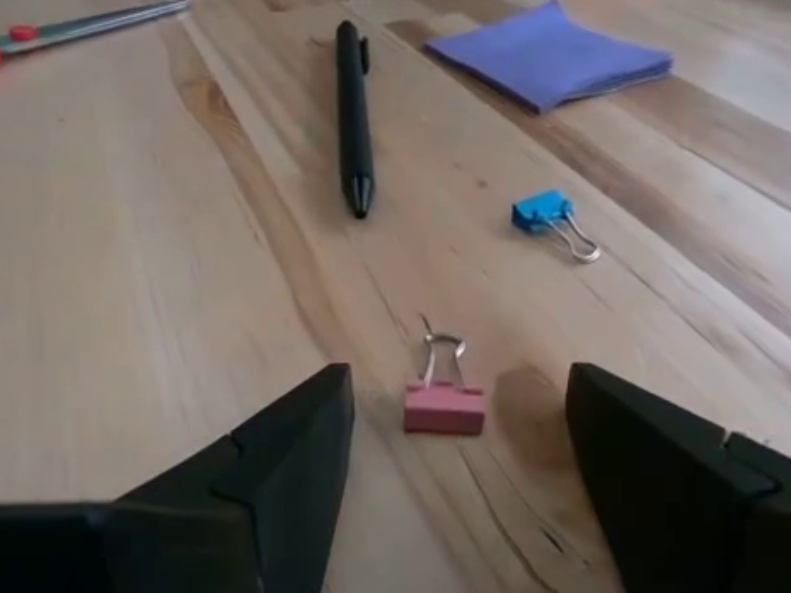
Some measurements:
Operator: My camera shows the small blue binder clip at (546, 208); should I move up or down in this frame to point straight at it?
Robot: Go up to aim at the small blue binder clip at (546, 208).
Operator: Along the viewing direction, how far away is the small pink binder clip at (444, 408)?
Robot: It's 0.105 m away.
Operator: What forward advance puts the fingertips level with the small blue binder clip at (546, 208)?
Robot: Still 0.054 m.
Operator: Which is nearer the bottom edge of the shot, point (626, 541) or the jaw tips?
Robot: Point (626, 541) is nearer the bottom of the shot than the jaw tips.
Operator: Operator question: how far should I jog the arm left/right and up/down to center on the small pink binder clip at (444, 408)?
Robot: 0.005 m left and 0.001 m down should do it.
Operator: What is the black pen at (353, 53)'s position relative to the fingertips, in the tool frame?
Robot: Move the gripper 0.036 m left, 0.068 m up and 0.146 m forward.
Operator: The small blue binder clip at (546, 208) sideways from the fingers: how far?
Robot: About 0.025 m right, I think.
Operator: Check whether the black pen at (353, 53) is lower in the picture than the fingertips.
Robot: No.
